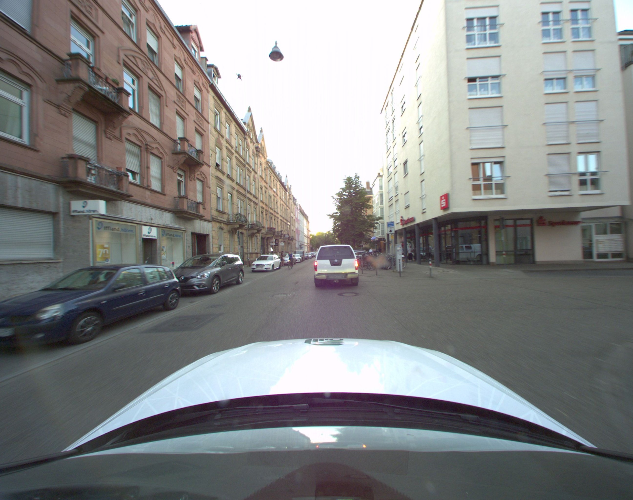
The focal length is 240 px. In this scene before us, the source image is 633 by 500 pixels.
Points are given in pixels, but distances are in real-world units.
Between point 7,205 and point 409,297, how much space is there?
12.1 metres

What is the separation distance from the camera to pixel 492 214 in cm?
1506

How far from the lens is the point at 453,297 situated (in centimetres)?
701

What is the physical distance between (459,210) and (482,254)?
4.43 metres

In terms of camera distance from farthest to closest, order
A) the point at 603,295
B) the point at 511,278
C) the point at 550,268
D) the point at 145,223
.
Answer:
the point at 550,268 → the point at 145,223 → the point at 511,278 → the point at 603,295

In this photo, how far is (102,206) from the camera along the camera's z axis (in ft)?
28.3

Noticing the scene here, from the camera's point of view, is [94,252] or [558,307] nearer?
[558,307]

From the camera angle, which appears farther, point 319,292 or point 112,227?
point 112,227

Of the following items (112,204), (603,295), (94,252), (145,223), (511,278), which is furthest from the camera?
(145,223)

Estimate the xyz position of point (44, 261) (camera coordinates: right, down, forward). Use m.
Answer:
(-9.03, 0.42, 7.74)

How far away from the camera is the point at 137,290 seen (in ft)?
19.0

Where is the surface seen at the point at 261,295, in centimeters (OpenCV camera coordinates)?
(-221, 170, 877)

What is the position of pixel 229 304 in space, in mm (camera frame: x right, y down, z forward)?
(-2855, 1734, 7435)

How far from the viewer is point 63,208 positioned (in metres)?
8.39

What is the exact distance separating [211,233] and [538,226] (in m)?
22.9

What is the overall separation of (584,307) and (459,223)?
12.0 meters

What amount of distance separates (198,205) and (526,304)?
17.3 m

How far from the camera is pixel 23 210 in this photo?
7497 mm

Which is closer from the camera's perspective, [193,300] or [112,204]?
[193,300]

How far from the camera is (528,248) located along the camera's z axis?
50.0 feet

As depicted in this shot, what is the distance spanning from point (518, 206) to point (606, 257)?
10.2 metres

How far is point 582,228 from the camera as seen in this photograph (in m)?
16.6

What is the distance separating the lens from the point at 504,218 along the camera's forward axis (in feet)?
43.4
